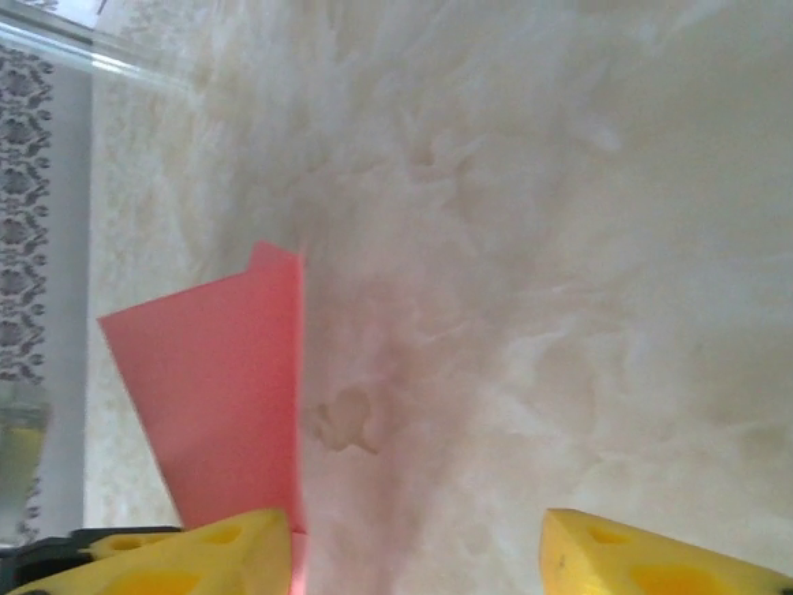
**How far is the pink paper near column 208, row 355 beyond where the jaws currently end, along the gripper axis? [cm] Digits only.**
9.1

**Is it a move to the right to line the TCP up with the pink paper?**
No.

